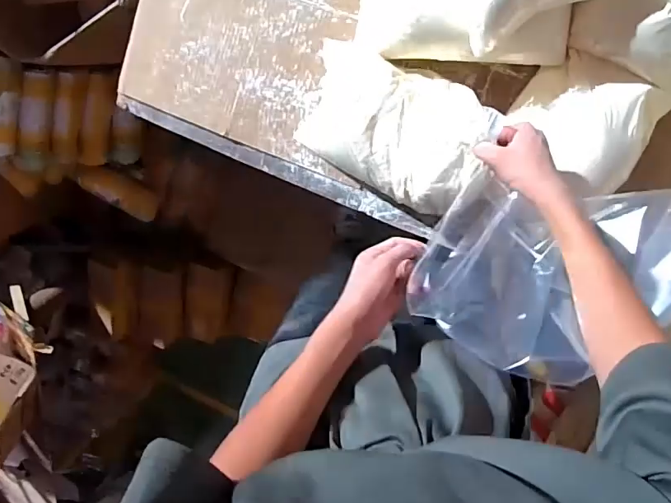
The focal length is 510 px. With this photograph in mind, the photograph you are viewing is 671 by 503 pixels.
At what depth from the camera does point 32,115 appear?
0.949 m

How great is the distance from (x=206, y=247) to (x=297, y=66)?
1.051 m

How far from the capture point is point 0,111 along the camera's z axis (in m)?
0.896

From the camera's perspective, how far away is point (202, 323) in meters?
1.627

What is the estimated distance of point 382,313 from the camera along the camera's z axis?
53.3 cm

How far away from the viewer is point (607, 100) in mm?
550

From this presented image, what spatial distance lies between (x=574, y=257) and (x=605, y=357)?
101mm

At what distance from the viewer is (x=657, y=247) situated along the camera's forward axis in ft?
2.181

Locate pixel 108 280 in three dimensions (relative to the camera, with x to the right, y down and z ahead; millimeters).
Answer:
(-681, 108, 1419)

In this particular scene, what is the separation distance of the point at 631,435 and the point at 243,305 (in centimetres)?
152.1

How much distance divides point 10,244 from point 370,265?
1299mm

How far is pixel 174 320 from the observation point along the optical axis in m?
1.559

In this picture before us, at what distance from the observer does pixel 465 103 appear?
1.829 ft

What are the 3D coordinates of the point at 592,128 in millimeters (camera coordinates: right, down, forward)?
(321, -146, 563)

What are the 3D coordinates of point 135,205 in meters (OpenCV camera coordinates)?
(-0.535, -0.108, 1.284)

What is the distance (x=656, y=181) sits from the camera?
0.644 meters
